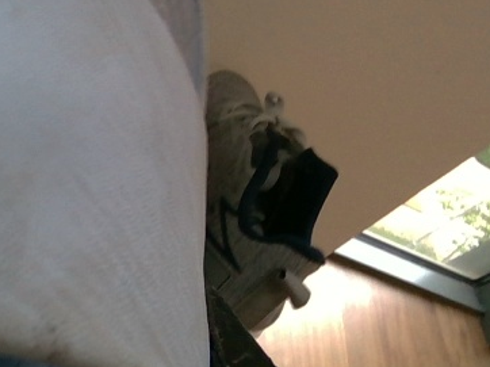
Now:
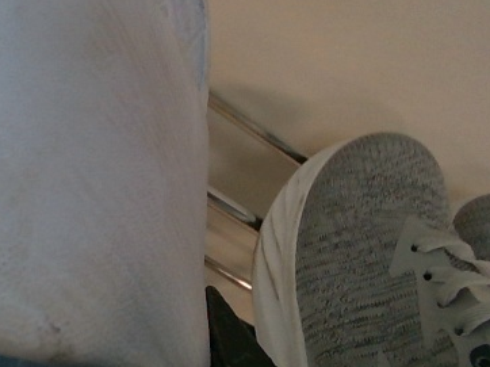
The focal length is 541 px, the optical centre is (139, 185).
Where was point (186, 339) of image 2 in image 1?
on the gripper
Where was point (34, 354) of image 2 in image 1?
on the gripper
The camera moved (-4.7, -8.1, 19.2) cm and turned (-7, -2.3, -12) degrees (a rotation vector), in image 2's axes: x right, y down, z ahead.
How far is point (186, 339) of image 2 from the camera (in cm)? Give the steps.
Same point in image 1: it moves with the camera, so can't triangulate
Depth by eye ≈ 7.5 cm
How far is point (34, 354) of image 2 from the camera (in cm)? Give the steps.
Same point in image 1: it moves with the camera, so can't triangulate
Depth by eye ≈ 5.7 cm
